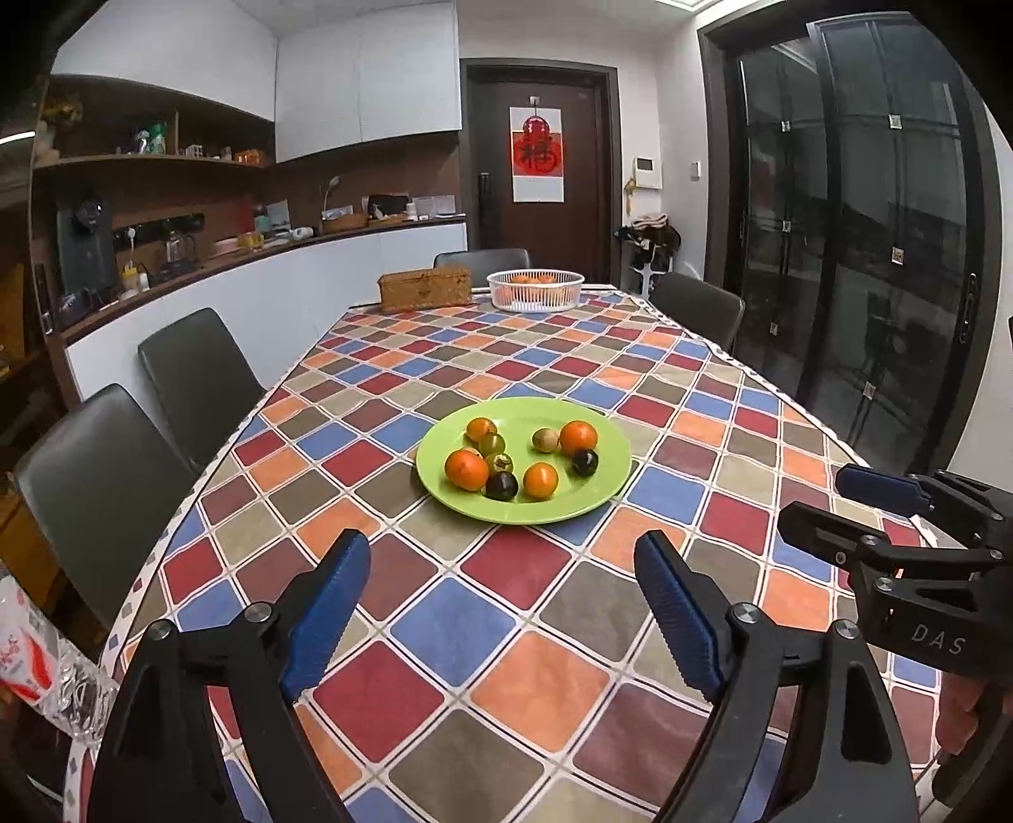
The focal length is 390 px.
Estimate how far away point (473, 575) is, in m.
0.29
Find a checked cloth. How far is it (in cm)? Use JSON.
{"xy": [507, 634], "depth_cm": 24.1}
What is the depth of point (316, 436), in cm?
47.3
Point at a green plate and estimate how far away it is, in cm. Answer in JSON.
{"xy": [596, 501], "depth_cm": 32.5}
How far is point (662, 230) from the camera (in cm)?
191.6
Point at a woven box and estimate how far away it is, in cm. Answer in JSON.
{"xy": [425, 288], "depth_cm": 98.7}
